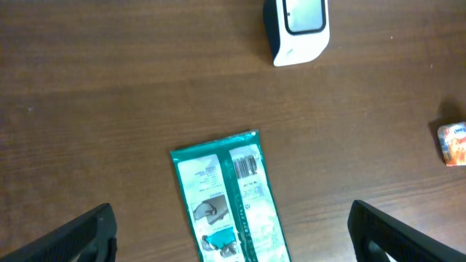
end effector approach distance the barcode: 9.5 inches
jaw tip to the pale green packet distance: 10.5 inches
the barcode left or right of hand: Right
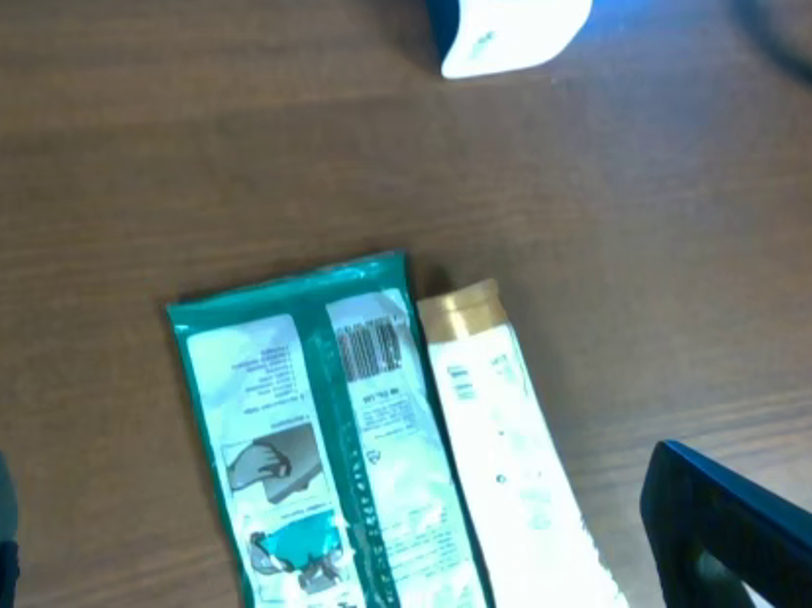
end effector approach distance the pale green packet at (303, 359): 9.0 inches
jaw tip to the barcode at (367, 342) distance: 11.0 inches
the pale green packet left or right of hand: Left
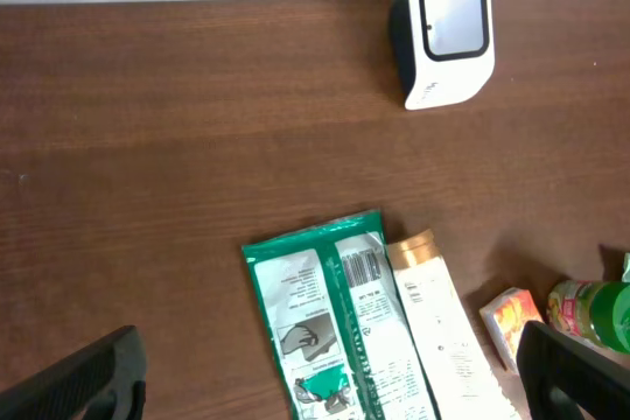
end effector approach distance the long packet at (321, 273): 9.1 inches
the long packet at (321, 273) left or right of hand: Left
